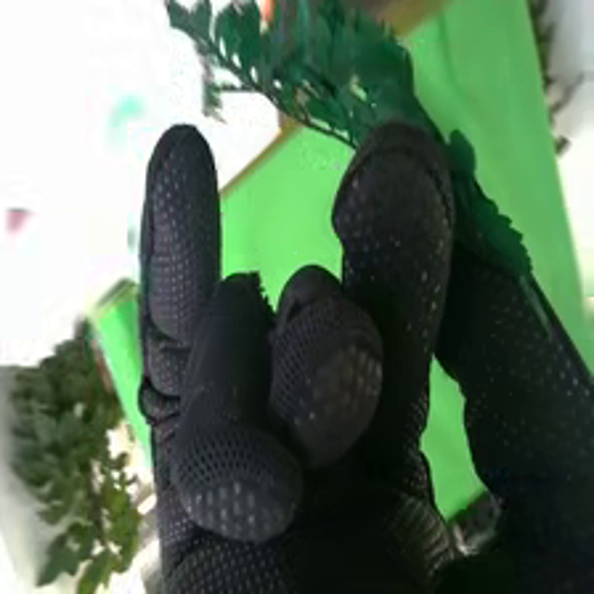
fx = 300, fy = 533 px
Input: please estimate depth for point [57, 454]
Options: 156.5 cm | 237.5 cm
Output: 237.5 cm
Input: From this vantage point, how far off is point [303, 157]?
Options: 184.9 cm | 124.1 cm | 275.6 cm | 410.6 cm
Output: 124.1 cm
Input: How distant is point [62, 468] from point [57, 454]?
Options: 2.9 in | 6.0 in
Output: 2.9 in
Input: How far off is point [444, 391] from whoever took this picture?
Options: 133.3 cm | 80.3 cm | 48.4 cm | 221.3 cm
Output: 133.3 cm
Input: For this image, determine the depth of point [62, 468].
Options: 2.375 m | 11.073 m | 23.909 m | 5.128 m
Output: 2.375 m
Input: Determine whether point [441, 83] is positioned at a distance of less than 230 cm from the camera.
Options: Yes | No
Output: Yes
